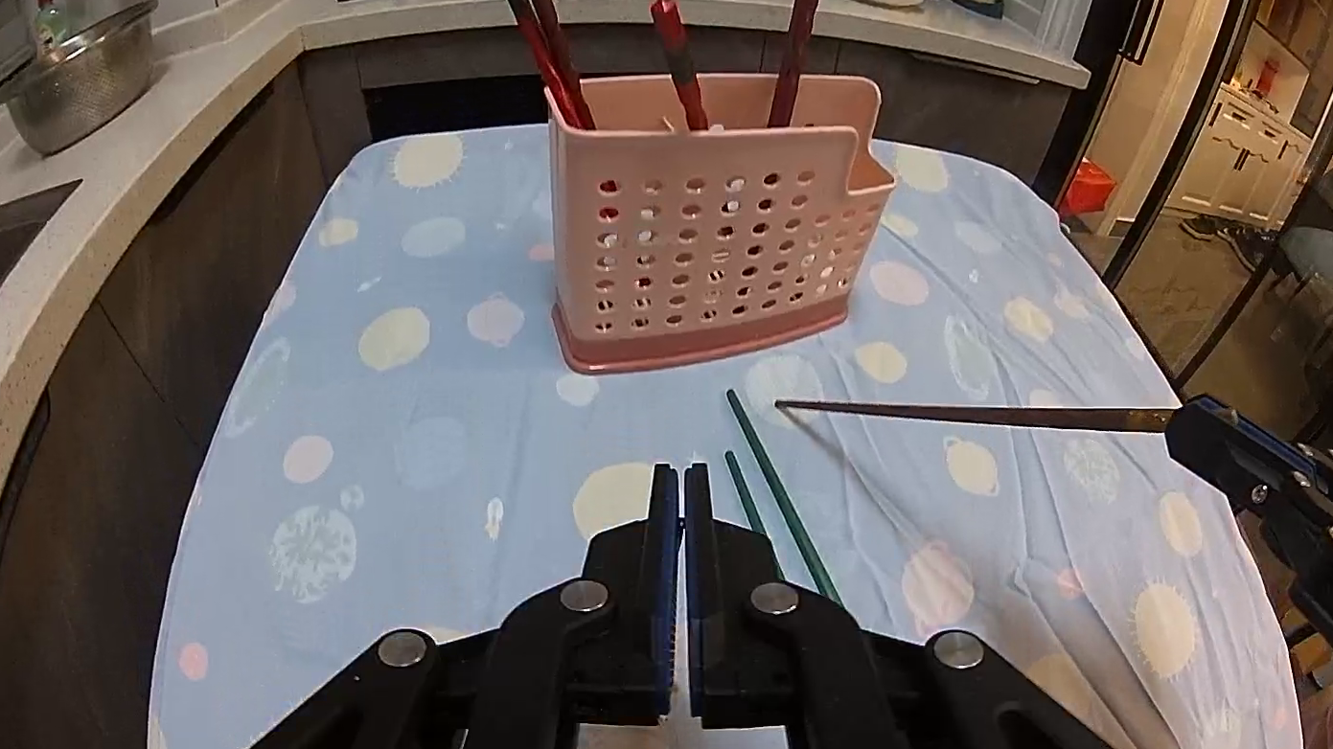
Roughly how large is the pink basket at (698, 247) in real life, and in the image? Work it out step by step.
Actual size: about 15.8 cm
Edges: (721, 74), (725, 355)
Size in pixels = sqrt((725 - 721)^2 + (355 - 74)^2) = 281 px
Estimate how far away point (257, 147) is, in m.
0.575
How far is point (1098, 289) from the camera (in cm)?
44.5
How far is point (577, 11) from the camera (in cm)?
69.9
